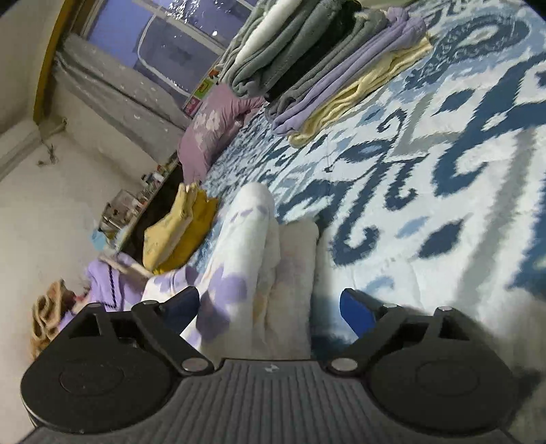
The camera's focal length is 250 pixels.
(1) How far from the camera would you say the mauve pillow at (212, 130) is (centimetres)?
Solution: Approx. 114.9 centimetres
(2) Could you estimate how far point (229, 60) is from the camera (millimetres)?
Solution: Approx. 333 millimetres
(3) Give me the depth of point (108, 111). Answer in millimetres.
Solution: Approx. 1553 millimetres
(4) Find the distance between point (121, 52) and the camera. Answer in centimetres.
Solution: Approx. 129.6 centimetres
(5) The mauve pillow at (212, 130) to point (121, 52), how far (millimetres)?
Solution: Approx. 1178 millimetres
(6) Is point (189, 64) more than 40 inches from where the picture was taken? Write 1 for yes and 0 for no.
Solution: 1
